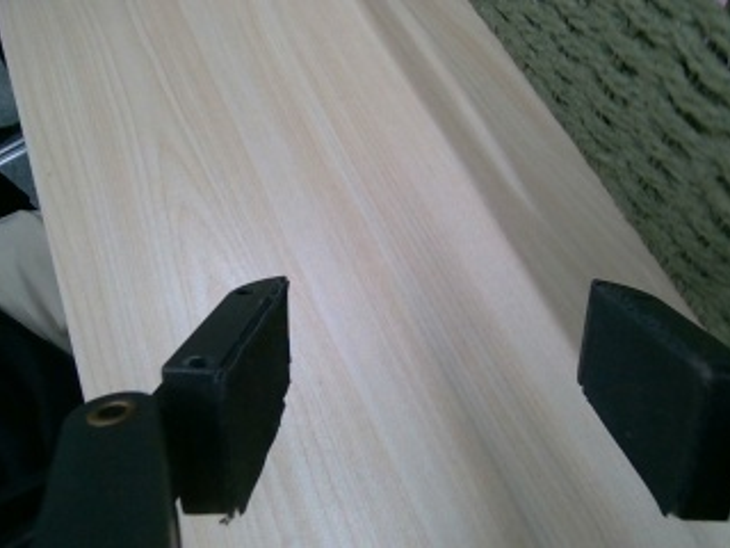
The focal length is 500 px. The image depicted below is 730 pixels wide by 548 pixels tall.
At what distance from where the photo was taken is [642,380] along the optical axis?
0.257 ft

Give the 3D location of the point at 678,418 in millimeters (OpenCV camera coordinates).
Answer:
(45, 21, 69)

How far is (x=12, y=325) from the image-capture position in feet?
1.063

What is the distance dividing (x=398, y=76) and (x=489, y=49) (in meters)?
0.043

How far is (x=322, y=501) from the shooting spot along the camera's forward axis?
17.5 centimetres

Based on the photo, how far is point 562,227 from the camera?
0.187 metres

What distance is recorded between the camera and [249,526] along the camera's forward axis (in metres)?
0.178

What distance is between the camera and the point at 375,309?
0.637 ft

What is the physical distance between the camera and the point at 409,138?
21.6 centimetres

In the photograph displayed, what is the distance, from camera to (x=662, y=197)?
6.02 inches

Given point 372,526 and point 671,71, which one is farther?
point 372,526

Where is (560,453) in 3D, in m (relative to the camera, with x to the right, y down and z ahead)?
(0.065, 0.060, 0.162)

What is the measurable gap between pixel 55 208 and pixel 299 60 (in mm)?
141

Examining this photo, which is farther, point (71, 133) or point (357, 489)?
point (71, 133)

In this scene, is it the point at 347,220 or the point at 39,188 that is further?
the point at 39,188

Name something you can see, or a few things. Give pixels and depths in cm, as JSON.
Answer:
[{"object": "basket wall", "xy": [703, 172], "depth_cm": 13.0}]

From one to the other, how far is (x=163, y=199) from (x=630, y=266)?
0.666 feet

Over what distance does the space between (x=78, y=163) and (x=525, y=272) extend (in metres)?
0.225
